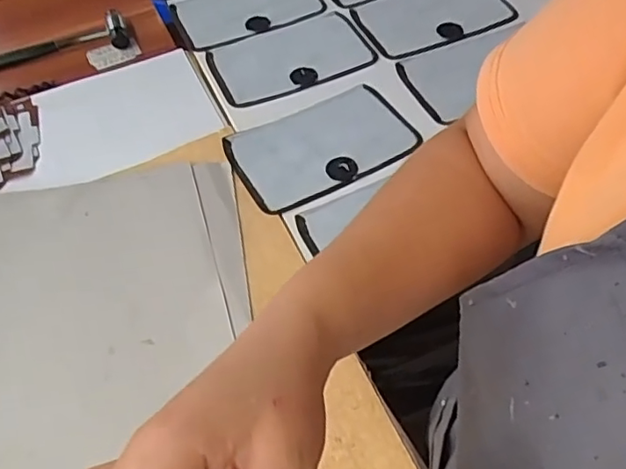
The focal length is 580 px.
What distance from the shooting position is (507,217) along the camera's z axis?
1.097 feet

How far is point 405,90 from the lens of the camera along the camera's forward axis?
30.63 inches

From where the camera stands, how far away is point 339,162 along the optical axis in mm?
699

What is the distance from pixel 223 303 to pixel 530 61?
0.417 m

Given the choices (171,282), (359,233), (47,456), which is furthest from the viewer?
(171,282)

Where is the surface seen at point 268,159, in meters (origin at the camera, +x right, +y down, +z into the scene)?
(-0.054, -0.092, 0.706)

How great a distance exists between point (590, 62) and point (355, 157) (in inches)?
18.65

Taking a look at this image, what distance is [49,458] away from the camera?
0.524m

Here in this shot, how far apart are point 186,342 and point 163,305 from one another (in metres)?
0.051

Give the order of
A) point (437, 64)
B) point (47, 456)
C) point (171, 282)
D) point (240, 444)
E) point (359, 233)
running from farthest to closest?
point (437, 64)
point (171, 282)
point (47, 456)
point (359, 233)
point (240, 444)

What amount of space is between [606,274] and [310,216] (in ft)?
1.553

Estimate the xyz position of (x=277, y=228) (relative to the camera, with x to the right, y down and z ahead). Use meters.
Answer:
(-0.040, -0.006, 0.645)

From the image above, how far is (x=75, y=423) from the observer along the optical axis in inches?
21.31

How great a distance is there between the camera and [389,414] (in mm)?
517

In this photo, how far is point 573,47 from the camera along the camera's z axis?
0.244m

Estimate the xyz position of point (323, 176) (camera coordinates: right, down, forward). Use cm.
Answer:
(1.2, -6.9, 68.9)

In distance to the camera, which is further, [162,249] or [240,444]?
[162,249]

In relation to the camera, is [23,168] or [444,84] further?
[444,84]

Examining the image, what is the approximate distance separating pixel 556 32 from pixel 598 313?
134 millimetres

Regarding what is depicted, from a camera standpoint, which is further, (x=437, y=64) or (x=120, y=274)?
(x=437, y=64)

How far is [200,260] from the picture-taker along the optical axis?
640 mm

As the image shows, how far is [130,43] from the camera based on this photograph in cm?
84.5

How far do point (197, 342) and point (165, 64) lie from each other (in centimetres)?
44.6
